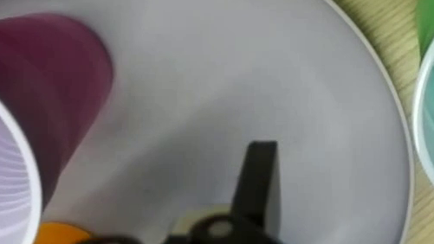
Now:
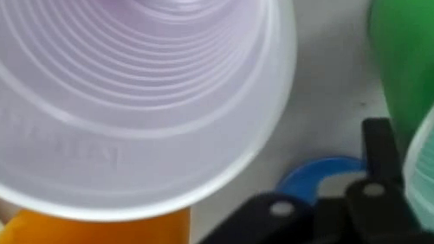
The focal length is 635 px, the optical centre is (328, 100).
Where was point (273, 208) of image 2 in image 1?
on the gripper
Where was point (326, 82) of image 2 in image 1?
[196, 152]
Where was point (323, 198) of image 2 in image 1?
on the gripper
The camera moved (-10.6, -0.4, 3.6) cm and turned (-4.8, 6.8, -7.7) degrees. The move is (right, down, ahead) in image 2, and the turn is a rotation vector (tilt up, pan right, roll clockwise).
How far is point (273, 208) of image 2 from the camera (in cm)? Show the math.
Same point in image 1: it moves with the camera, so can't triangulate
Depth ≈ 11.9 cm
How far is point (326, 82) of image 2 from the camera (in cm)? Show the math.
Same point in image 1: (196, 152)
Lens distortion: small
Without the rotation = (196, 152) rotated by (4.8, -6.8, 7.7) degrees = (113, 76)
Disparity in x = 113 − 326 = -213 px
Pixels from centre = 113 − 328 = -215 px
Depth = (focal length × move right − pixels from centre × move ahead) / disparity = (635 × (-10.6) − (-215) × 3.6) / (-213) = (-6731 − (-774)) / (-213) = -5957 / (-213) = 28.0 cm
